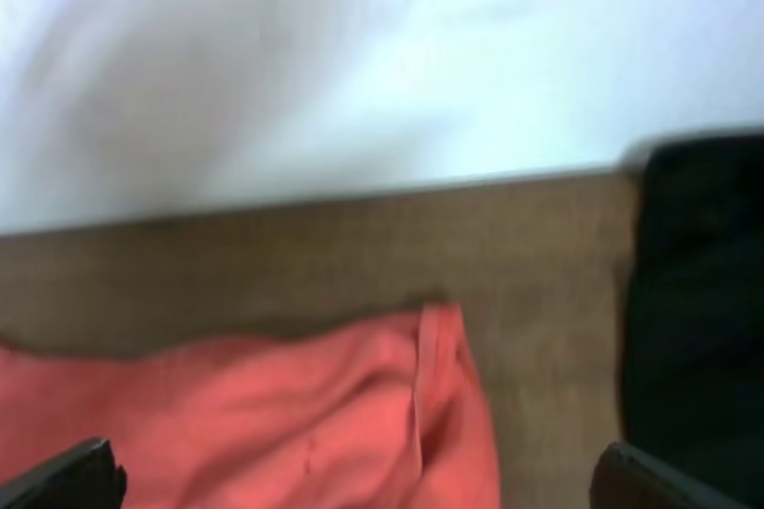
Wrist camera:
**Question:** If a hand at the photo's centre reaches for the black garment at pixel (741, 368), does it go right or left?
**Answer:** Right

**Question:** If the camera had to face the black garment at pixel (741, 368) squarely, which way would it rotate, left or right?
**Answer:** Right

